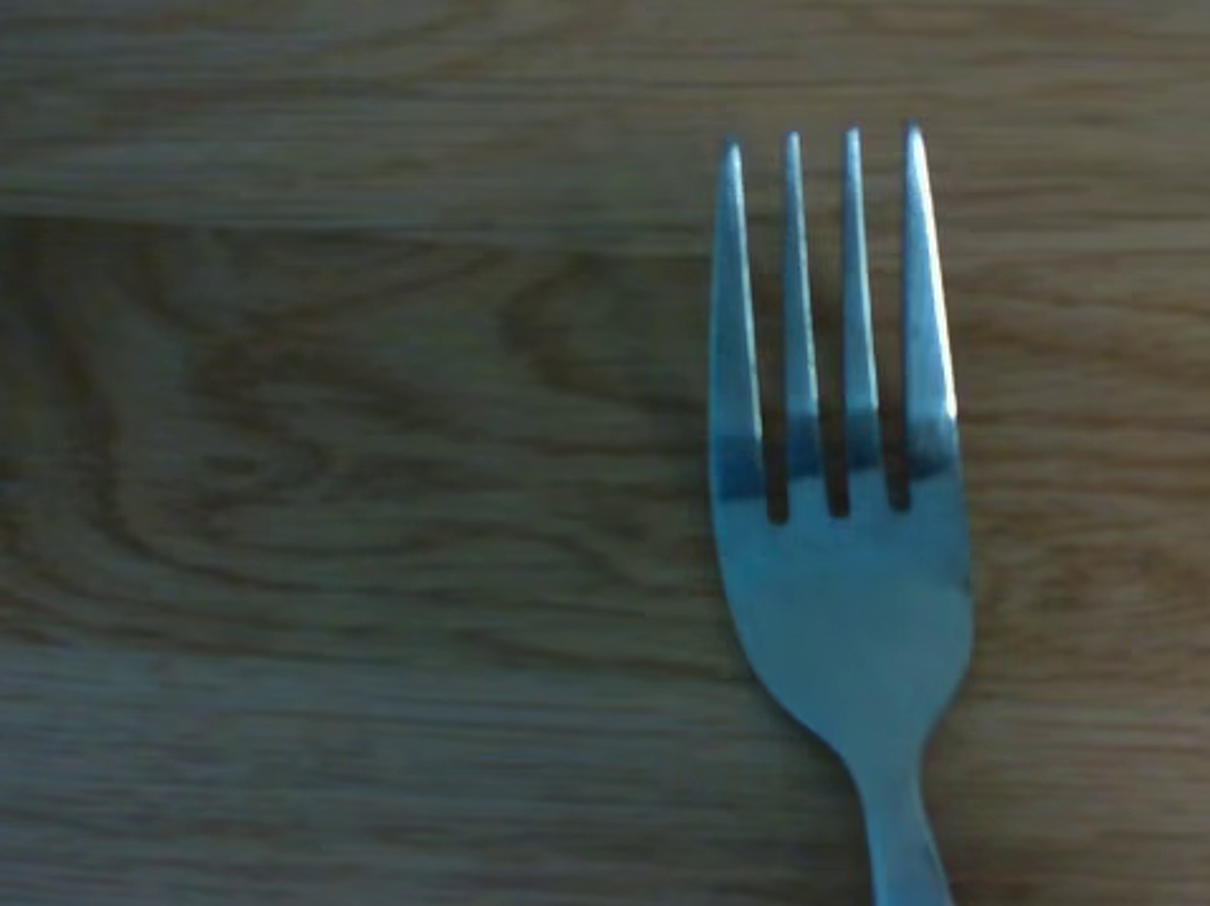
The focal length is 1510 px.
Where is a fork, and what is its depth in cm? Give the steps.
Position in the image: (849, 608)
Edges: (751, 663), (970, 640)
Apparent span = √((970 − 751)² + (663 − 640)²) = 220 px
True span ≈ 2.4 cm
Distance from the camera = focal length × true span ÷ apparent span = 1510 × 2.4 ÷ 220 = 16.5 cm
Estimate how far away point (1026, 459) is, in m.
0.173
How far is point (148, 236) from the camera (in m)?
0.177
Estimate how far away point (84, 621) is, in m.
0.164
